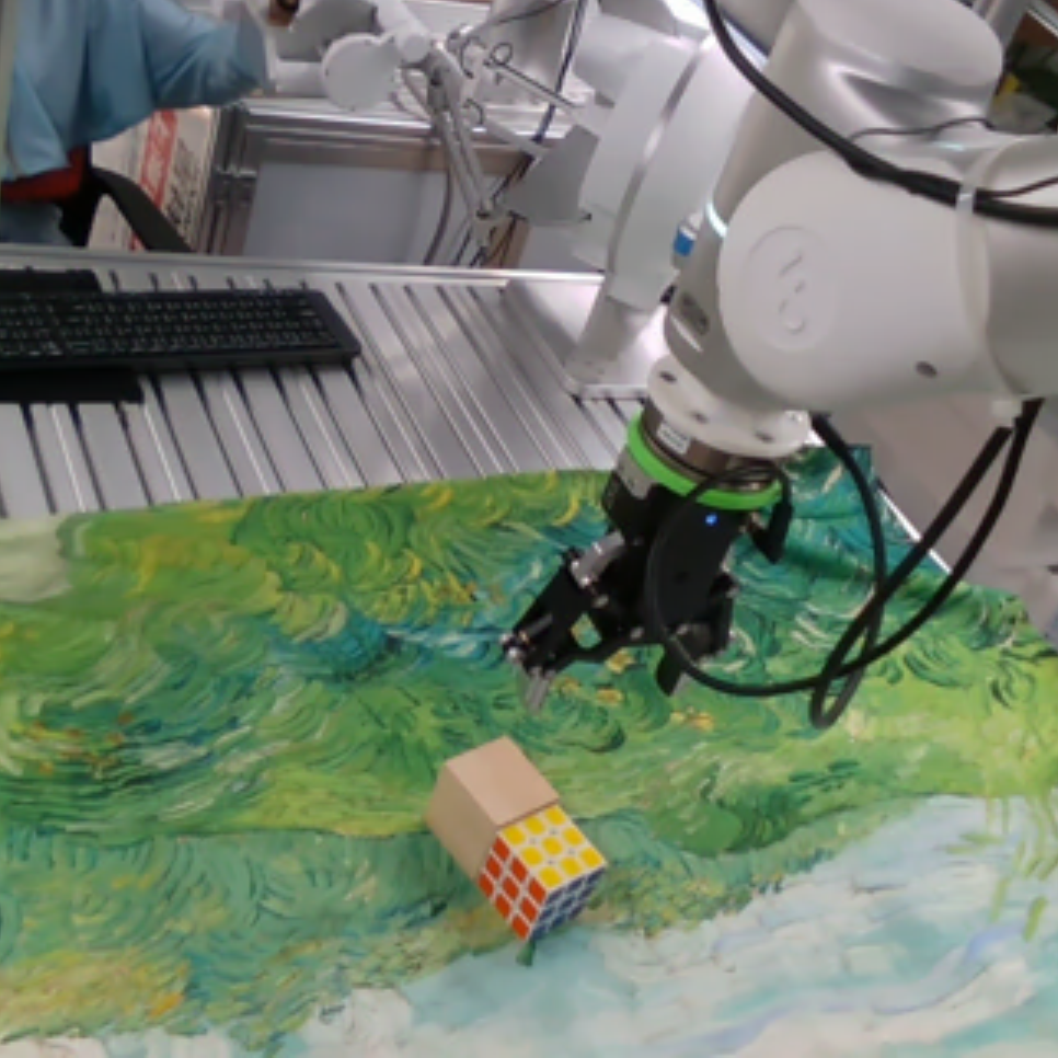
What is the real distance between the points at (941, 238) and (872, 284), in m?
0.030
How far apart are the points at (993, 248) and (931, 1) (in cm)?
18.4
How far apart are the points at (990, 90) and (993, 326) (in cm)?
17.0
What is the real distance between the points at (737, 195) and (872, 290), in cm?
19.7
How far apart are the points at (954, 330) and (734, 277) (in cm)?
9.7
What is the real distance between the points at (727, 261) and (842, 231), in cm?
5.8
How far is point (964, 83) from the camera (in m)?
0.617
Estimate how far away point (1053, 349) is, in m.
0.487
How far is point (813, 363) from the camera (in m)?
0.553
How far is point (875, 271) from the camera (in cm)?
52.4
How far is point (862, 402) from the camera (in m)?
0.559
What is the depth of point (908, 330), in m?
0.521
